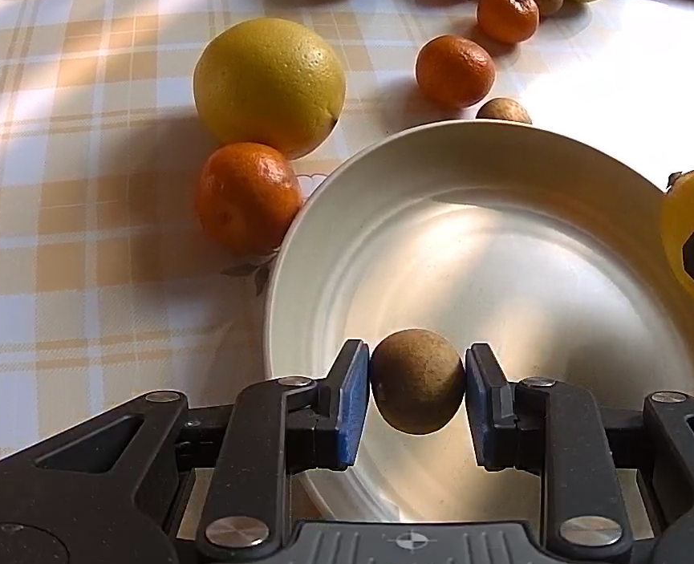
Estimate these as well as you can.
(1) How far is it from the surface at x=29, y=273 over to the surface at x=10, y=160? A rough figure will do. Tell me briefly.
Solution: About 0.06 m apart.
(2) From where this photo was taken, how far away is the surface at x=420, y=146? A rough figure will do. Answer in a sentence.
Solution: That's 0.23 m.
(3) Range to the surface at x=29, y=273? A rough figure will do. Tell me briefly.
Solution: Estimated at 0.20 m.
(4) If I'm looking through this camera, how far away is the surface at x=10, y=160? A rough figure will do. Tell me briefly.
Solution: Around 0.22 m.
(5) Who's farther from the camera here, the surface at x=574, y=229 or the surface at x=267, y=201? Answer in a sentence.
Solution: The surface at x=574, y=229 is deeper.
